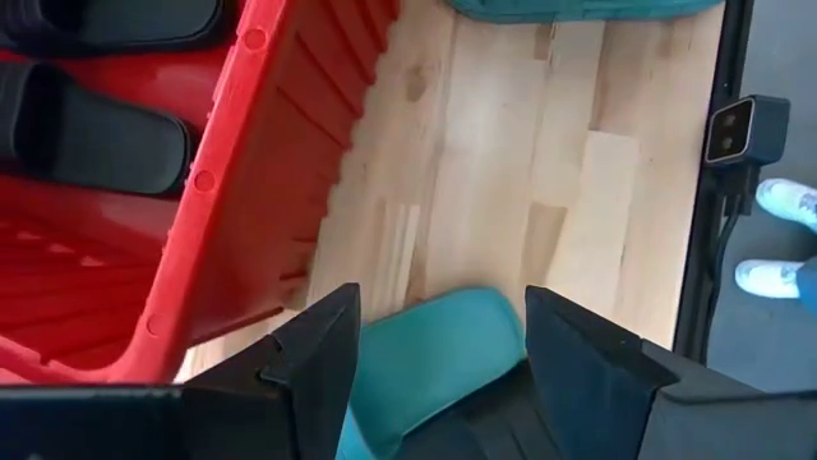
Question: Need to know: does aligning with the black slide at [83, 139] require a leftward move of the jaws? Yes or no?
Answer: Yes

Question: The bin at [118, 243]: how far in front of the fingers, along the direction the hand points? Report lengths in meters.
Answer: Counting only the direction the gripper points, the bin at [118, 243] is ahead of the jaw tips by 0.274 meters.

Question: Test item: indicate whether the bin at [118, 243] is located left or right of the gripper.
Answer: The bin at [118, 243] lies to the gripper's left.

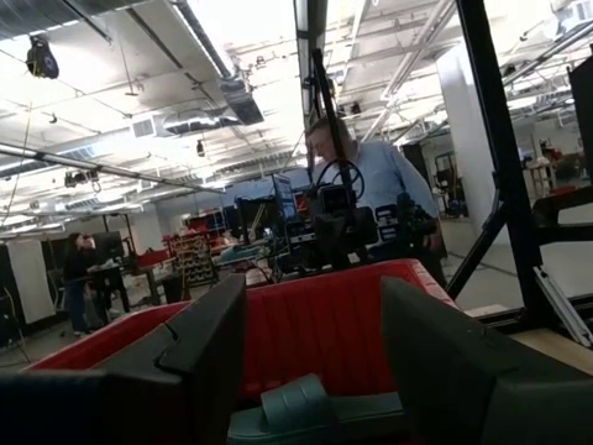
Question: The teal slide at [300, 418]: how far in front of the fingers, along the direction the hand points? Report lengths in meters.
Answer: Counting only the direction the gripper points, the teal slide at [300, 418] is ahead of the jaw tips by 0.272 meters.

